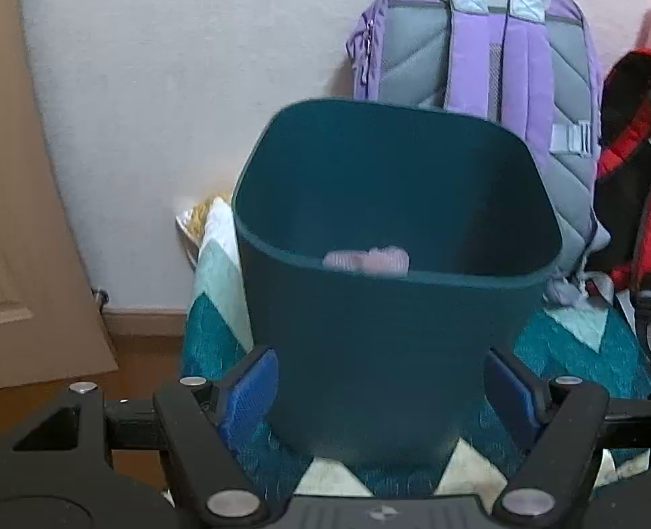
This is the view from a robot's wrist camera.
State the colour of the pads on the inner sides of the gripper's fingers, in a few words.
Dark blue
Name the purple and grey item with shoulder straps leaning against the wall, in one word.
Backpack
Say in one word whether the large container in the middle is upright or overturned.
Upright
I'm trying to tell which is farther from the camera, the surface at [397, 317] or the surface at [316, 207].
the surface at [316, 207]
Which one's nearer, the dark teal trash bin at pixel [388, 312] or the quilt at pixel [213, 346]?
the dark teal trash bin
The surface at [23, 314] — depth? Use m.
0.800 m
